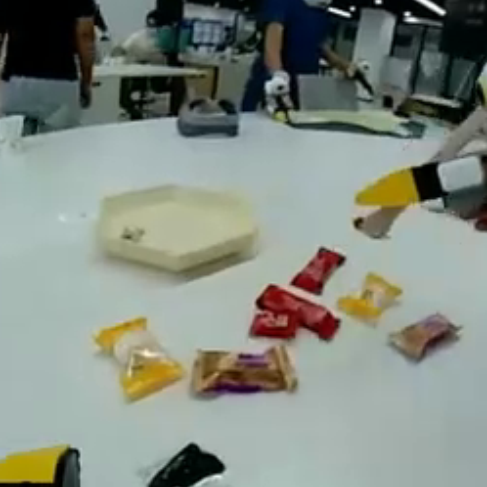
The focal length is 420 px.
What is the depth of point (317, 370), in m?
0.348
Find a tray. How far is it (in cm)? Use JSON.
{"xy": [177, 229], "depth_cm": 52.7}
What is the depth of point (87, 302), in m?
0.373
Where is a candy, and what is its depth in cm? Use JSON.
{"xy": [315, 317], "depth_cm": 39.5}
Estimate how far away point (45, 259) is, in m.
0.425
